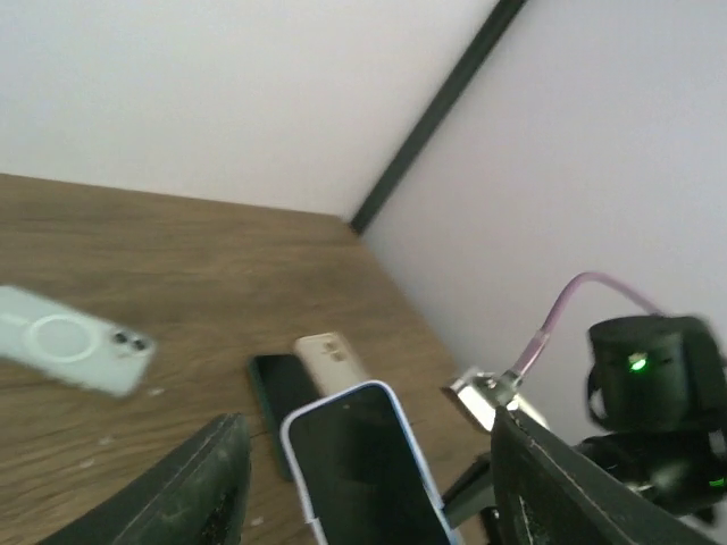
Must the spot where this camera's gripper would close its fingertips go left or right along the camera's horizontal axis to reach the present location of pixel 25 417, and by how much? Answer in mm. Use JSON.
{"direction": "left", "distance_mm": 269}

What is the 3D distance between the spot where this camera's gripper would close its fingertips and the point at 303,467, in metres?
0.201

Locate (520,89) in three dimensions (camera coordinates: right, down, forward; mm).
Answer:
(255, -313, 740)

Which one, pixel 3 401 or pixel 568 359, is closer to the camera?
pixel 3 401

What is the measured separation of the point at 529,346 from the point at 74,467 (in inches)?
13.79

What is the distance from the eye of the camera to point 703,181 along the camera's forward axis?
1.886 ft

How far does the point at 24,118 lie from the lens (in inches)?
19.27

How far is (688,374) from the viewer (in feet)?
0.831

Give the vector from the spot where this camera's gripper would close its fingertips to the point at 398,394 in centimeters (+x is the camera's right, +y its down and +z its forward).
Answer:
(4.1, 12.8, 51.6)

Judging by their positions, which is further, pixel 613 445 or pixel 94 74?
pixel 94 74

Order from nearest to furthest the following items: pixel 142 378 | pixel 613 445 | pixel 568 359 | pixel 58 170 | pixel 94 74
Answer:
pixel 613 445 → pixel 142 378 → pixel 94 74 → pixel 58 170 → pixel 568 359

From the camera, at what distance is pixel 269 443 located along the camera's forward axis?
0.446 metres

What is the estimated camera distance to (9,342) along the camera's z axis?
0.369m

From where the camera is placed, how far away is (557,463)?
6.6 centimetres

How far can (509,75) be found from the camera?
0.752 metres

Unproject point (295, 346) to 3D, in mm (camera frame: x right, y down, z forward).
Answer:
(-92, 90, 568)

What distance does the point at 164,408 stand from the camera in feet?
1.356

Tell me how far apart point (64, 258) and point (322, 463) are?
15.11 inches

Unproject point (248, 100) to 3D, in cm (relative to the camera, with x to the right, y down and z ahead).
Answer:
(-16.8, -24.7, 62.2)

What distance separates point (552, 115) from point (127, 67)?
60.5 centimetres

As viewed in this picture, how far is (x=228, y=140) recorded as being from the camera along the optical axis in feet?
2.143

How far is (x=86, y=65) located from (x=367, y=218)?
56.2 cm

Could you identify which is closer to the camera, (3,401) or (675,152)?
(3,401)

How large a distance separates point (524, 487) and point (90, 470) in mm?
379

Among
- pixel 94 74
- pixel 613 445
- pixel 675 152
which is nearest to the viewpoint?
pixel 613 445

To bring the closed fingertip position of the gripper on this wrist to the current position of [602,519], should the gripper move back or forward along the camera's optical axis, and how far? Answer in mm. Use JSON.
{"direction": "back", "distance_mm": 42}

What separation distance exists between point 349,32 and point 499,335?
529 mm
